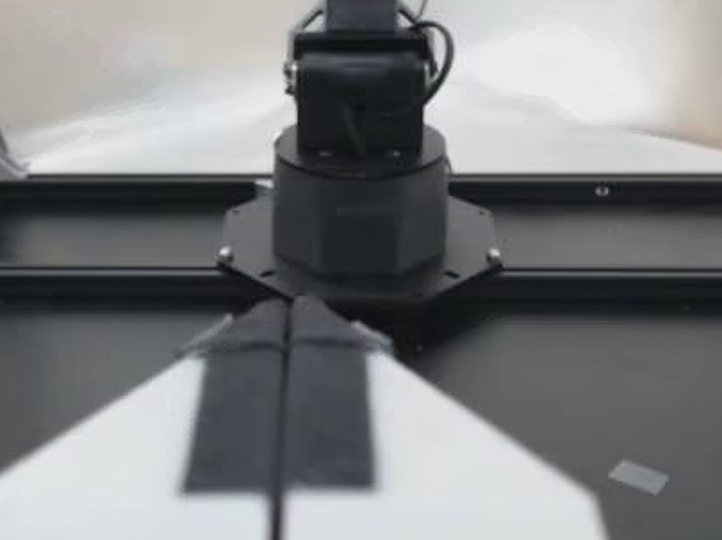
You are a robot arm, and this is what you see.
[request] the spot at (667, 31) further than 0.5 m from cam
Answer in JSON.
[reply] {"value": true}
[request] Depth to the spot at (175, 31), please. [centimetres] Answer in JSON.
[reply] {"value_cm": 104.6}
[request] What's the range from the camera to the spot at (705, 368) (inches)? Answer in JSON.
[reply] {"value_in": 28.8}
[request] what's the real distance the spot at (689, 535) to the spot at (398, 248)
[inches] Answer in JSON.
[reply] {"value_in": 10.9}
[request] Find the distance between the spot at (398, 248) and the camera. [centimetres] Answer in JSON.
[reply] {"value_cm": 76.9}
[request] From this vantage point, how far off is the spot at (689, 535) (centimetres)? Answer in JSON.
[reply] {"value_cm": 58.3}
